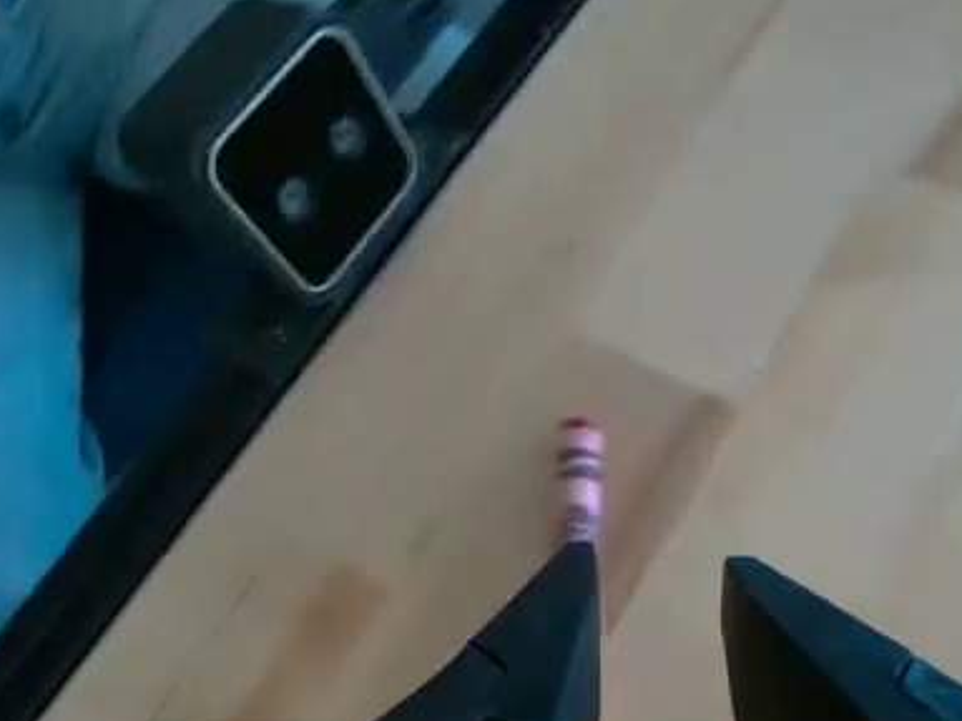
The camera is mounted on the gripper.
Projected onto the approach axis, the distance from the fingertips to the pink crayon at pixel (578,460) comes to 0.06 m.
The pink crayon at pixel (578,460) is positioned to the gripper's left.
